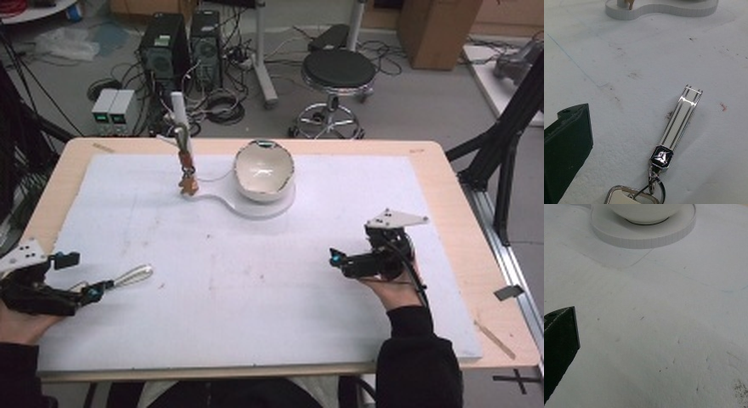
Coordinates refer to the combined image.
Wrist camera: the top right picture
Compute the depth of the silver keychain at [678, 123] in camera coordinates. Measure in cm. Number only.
16.9

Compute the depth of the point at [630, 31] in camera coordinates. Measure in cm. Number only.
28.5

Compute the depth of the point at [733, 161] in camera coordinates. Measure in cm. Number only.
15.8

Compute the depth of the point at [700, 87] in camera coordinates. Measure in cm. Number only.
21.8

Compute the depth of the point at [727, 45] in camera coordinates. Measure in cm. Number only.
28.8

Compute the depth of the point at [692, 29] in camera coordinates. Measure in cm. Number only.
31.2

